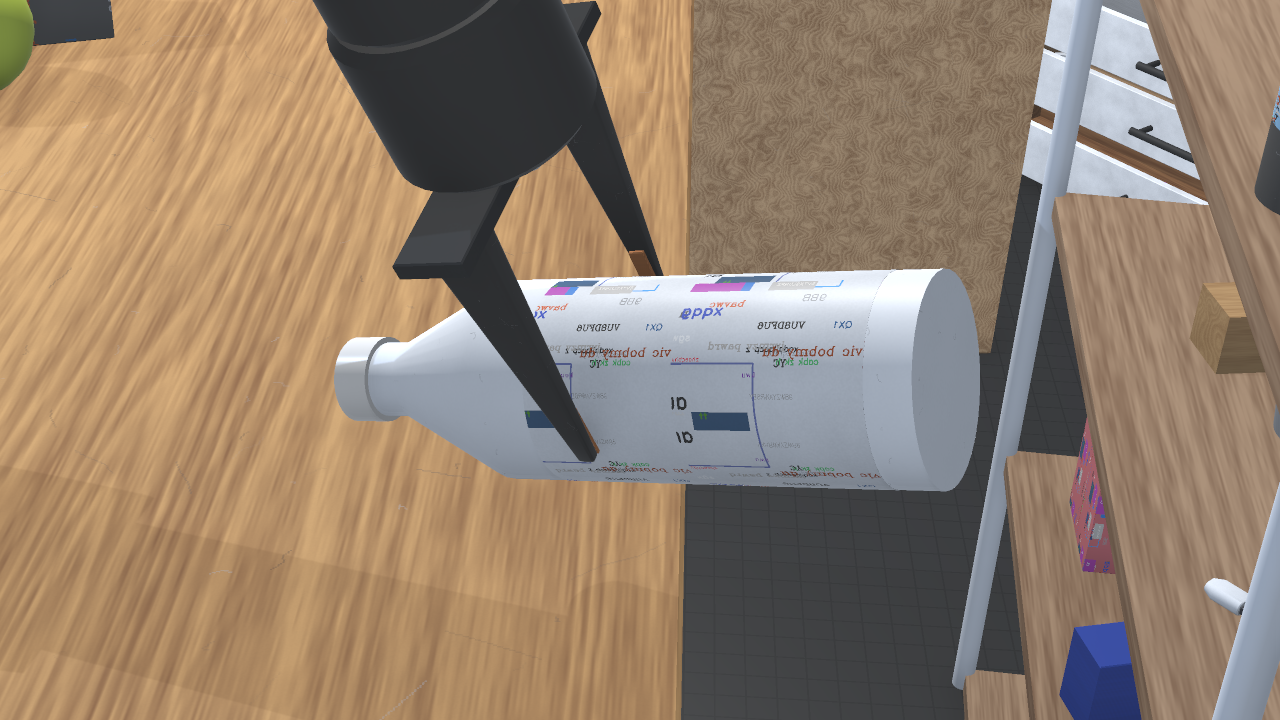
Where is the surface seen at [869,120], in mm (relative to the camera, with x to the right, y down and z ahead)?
(263, -275, 2132)

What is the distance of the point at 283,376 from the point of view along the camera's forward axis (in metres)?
0.810

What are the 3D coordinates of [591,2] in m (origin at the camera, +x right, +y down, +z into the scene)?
(-0.015, -0.110, 0.572)

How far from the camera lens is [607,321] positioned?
588 mm

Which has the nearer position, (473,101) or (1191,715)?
(473,101)

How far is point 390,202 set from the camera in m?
0.952

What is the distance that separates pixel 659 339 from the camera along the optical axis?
0.576 meters

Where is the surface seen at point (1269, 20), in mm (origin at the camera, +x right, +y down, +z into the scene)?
(387, -209, 1143)

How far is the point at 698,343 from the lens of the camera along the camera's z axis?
570 millimetres

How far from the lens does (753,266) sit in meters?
2.238

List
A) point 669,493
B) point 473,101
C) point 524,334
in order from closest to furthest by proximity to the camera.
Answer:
point 473,101
point 524,334
point 669,493

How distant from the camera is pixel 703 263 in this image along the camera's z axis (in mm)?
2238

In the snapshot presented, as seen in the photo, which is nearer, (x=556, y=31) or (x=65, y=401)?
(x=556, y=31)

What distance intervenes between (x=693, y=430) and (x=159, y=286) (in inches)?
15.24

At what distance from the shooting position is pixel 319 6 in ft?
1.622

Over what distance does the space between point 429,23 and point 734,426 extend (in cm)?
15.9

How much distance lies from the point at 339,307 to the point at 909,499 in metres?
1.260

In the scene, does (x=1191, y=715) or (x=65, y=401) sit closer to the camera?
(x=65, y=401)

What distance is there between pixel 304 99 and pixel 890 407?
23.53 inches

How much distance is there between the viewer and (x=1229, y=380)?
126.9 cm

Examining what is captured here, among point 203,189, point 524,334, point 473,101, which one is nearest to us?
point 473,101

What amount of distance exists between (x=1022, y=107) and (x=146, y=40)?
1246mm

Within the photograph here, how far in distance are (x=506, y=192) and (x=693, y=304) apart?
0.082 m
